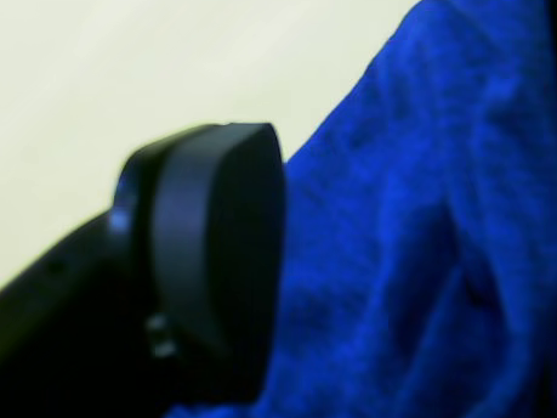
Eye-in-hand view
1. Please tell me the depth of the T-shirt at 467,131 as seen from the camera. Answer in inches. Say it as you would aloud.
five inches
2. Please tell me the depth of the spot at pixel 346,224 as seen from the camera. Answer in inches. Say it as you would aloud.
six inches
3. Please tell me the depth of the spot at pixel 214,343 as seen from the camera. Answer in inches. Say it as you would aloud.
three inches
